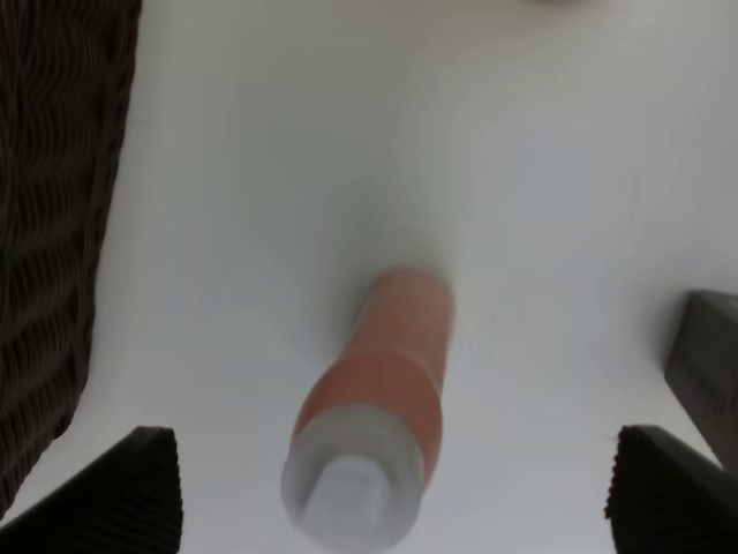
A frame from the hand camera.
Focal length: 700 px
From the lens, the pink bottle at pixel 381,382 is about 0.152 m away.
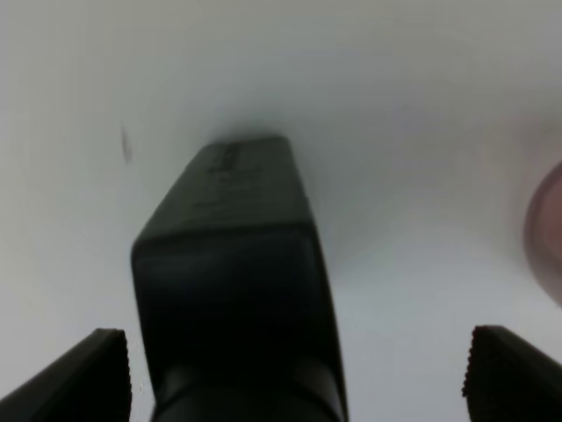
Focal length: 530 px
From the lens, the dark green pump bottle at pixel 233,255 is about 0.097 m away.
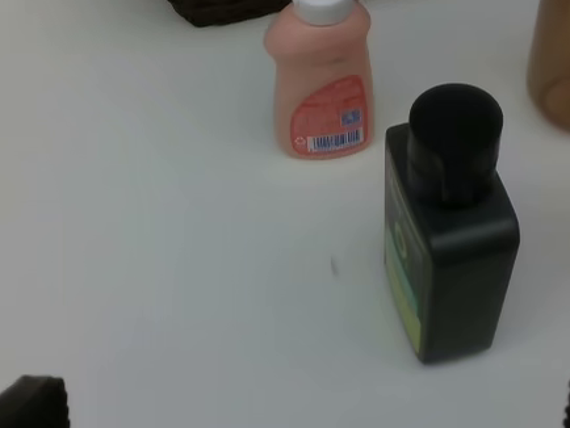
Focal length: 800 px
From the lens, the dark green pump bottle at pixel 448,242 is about 0.286 m away.
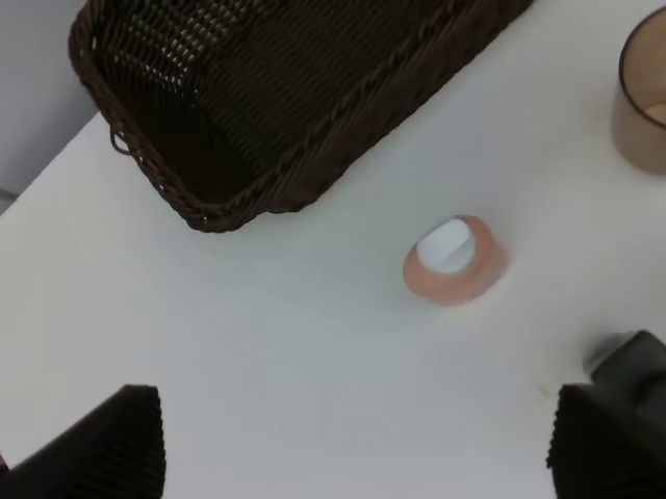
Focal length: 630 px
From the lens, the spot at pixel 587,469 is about 0.101 m away.
